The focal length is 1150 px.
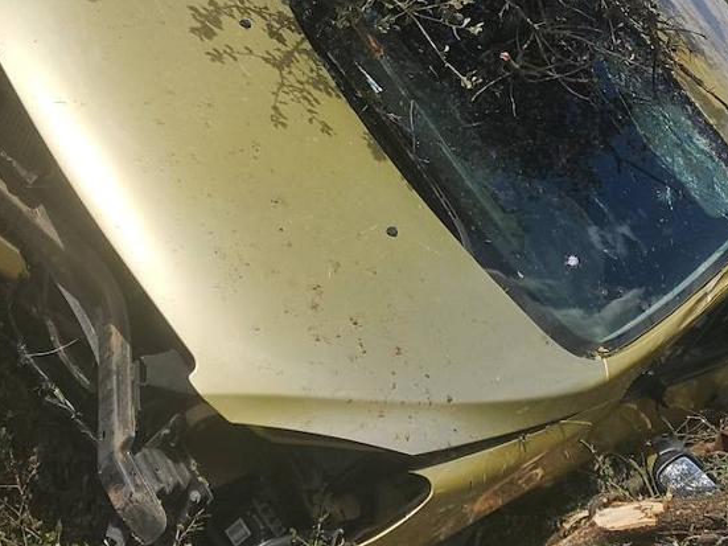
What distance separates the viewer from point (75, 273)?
8.09ft

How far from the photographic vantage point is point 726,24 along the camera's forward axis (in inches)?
170

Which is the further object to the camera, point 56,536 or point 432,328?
point 56,536

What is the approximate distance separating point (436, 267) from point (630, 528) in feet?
3.23

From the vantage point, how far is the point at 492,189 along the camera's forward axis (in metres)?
2.97

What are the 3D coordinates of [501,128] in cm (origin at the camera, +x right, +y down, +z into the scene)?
(38, -40, 315)

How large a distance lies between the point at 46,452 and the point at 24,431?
93mm

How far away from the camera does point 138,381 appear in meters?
2.37

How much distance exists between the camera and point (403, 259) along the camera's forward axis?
8.33 feet

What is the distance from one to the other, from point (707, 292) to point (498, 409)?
2.89 ft

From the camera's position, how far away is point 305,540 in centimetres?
253

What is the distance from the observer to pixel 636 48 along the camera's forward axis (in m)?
3.56

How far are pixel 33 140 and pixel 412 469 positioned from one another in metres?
1.06

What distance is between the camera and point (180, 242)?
2285mm

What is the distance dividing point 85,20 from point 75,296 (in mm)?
597

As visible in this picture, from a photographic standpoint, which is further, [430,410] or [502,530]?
[502,530]

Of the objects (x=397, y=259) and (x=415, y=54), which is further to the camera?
(x=415, y=54)

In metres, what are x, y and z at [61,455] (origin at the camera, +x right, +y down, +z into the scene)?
(-0.90, 0.54, 3.53)

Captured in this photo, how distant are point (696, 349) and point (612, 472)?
1.63 feet

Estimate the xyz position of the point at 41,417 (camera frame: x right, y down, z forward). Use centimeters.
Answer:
(-95, 43, 350)

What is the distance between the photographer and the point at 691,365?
10.7ft
